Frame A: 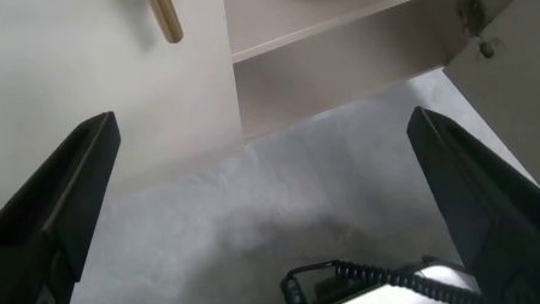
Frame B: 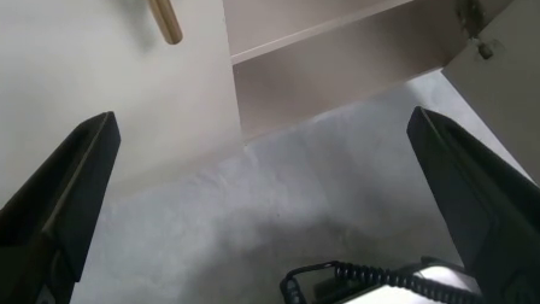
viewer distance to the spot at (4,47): 216 mm
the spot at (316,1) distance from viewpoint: 429 mm
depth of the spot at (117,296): 715 mm
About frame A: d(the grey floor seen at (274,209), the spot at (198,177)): 161 mm
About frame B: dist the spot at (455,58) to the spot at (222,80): 468 mm
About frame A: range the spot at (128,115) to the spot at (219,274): 445 mm
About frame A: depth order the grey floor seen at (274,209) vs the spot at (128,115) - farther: the grey floor seen at (274,209)
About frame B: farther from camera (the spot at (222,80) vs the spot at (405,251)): the spot at (405,251)
